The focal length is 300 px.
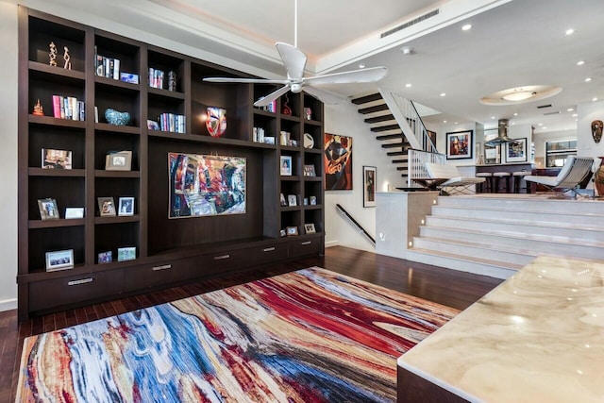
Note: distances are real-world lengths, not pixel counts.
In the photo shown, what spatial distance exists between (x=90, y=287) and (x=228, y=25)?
12.3 ft

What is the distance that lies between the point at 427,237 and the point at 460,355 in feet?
16.6

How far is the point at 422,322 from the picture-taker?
2777mm

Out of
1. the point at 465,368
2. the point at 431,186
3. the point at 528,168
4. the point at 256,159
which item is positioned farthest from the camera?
the point at 528,168

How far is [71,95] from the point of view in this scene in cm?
345

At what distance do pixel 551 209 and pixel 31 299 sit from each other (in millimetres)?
6801

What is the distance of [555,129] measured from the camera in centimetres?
1243

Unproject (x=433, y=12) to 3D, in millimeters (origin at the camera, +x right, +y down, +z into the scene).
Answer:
(1692, -2426, 3828)

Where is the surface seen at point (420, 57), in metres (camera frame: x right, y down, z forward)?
(1.88, -2.30, 4.74)

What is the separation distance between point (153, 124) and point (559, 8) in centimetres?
508

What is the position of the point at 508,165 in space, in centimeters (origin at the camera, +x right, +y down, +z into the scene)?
(686, -119, 991)

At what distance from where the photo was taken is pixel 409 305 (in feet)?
10.4

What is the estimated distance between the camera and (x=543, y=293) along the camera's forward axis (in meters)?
1.05

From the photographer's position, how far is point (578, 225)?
429cm

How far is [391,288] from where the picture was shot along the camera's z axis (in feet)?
12.3

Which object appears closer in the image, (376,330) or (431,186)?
(376,330)

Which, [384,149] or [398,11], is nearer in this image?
[398,11]

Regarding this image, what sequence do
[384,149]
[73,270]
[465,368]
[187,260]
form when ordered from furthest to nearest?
[384,149] → [187,260] → [73,270] → [465,368]

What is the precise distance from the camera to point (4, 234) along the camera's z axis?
3.14 m

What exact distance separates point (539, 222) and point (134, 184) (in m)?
5.87

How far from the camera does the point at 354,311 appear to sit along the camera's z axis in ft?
9.91

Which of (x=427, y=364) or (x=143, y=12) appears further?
(x=143, y=12)

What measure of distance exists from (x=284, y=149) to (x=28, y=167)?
10.6 feet
